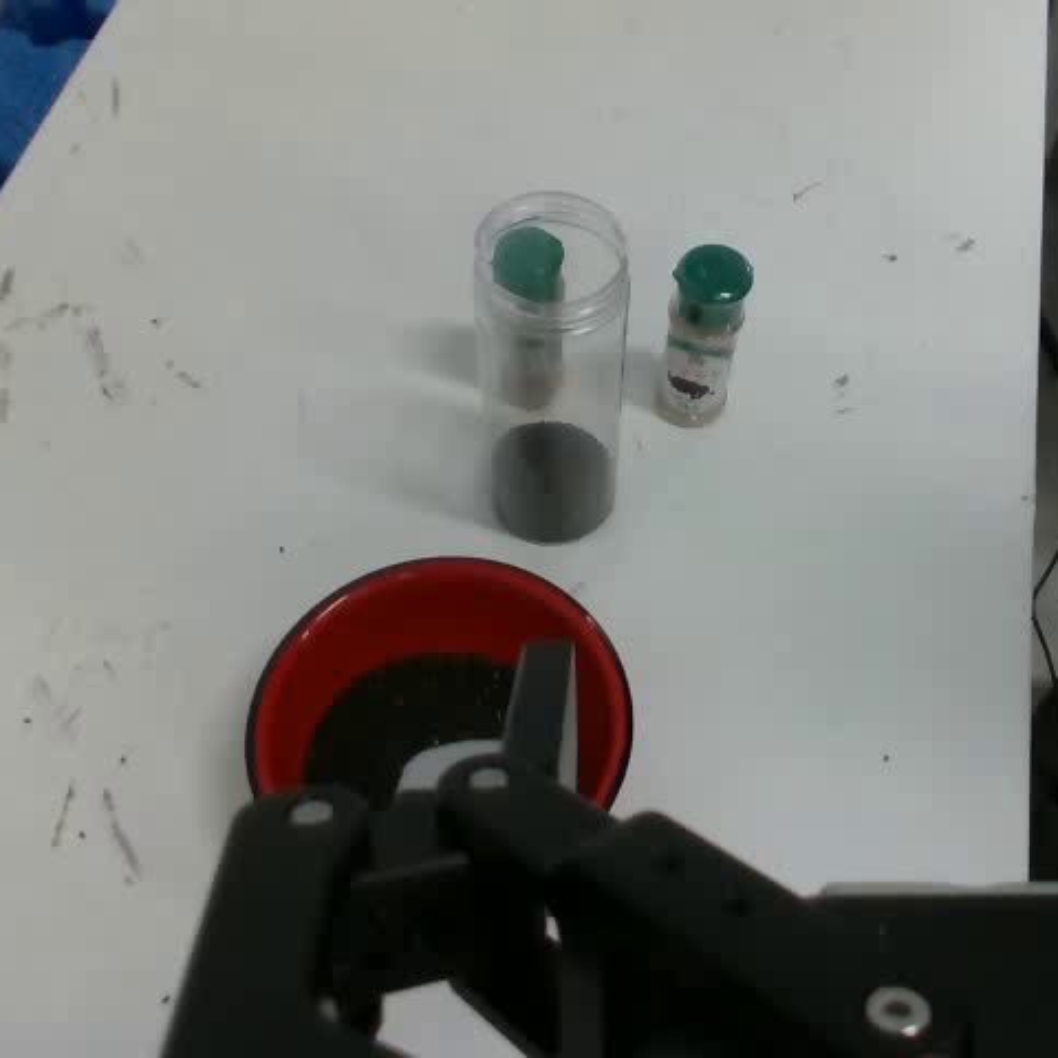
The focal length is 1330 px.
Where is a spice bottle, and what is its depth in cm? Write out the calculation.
Position in the image: (706, 336)
Endpoints: (669, 330), (735, 339)
Apparent size = √((735 - 669)² + (339 - 330)²) = 67 px
Real size ≈ 3.2 cm
Depth = focal length · real size / apparent size = 1330 · 3.2 / 67 = 63.5 cm
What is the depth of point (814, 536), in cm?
67.6
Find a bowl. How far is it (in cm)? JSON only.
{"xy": [300, 664], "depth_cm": 56.9}
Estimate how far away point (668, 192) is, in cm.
79.7
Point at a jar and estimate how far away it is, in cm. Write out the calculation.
Position in the image: (552, 375)
Endpoints: (479, 368), (624, 368)
Apparent size = 624 - 479 = 145 px
Real size ≈ 6.2 cm
Depth = focal length · real size / apparent size = 1330 · 6.2 / 145 = 56.9 cm
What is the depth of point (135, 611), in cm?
63.3
